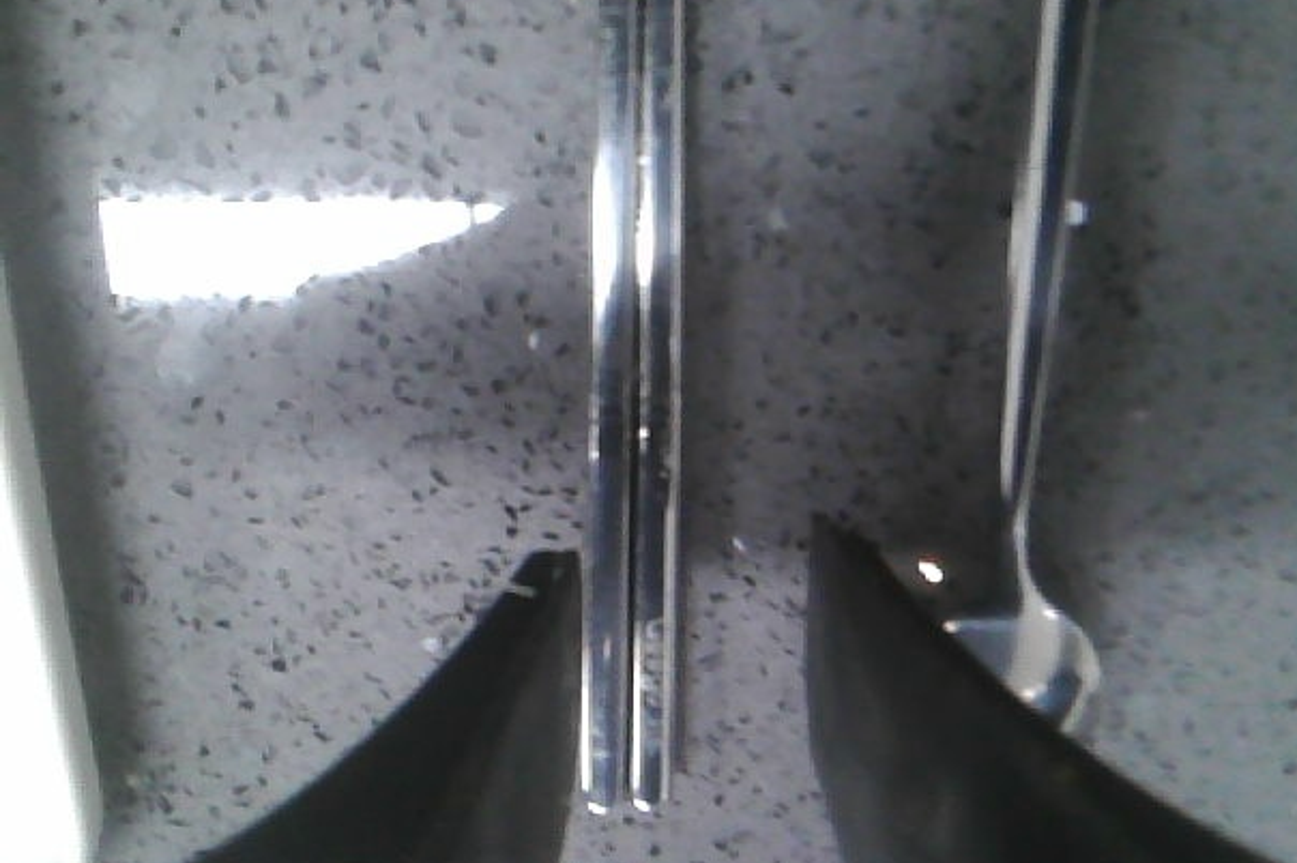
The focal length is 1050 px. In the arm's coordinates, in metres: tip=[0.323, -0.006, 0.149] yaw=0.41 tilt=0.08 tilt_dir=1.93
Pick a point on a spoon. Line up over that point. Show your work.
Spoon: pixel (1023, 636)
Going straight down, the gripper lands at: (702, 496)
Offset right in the picture ≈ 0.047 m
Offset up in the picture ≈ -0.025 m
Picture right, in the arm's axes = (cos(yaw), sin(yaw)) = (cos(0.41), sin(0.41)) = (0.917, 0.399)
Picture up, in the arm's axes = (-sin(yaw), cos(yaw)) = (-0.399, 0.917)
Move = offset right × picture right + offset up × picture up = 0.047 × (0.917, 0.399) + (-0.025) × (-0.399, 0.917) = (0.053, -0.004) m
Target = tip + move = (0.323, -0.006) + (0.053, -0.004) = (0.376, -0.010) m
Length of the move = √(0.053² + (-0.004)²) = 0.053 m
Lined up to begin with (within 0.02 m)? 0.053 ≥ 0.02, so no
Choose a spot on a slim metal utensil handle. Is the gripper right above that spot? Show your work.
Slim metal utensil handle: pixel (1053, 116)
Going straight down, the gripper lands at: (702, 496)
Offset right in the picture ≈ 0.045 m
Offset up in the picture ≈ 0.051 m
Picture right, in the arm's axes = (cos(yaw), sin(yaw)) = (cos(0.41), sin(0.41)) = (0.917, 0.399)
Picture up, in the arm's axes = (-sin(yaw), cos(yaw)) = (-0.399, 0.917)
Move = offset right × picture right + offset up × picture up = 0.045 × (0.917, 0.399) + 0.051 × (-0.399, 0.917) = (0.021, 0.065) m
Target = tip + move = (0.323, -0.006) + (0.021, 0.065) = (0.344, 0.059) m
Length of the move = √(0.021² + 0.065²) = 0.068 m
Lined up (within 0.02 m)? 0.068 ≥ 0.02, so no
